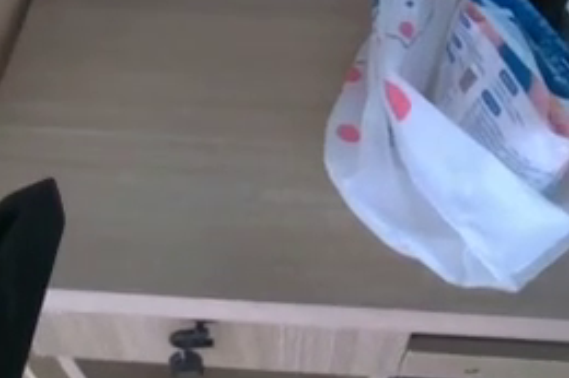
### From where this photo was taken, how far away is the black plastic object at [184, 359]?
Around 51.0 centimeters

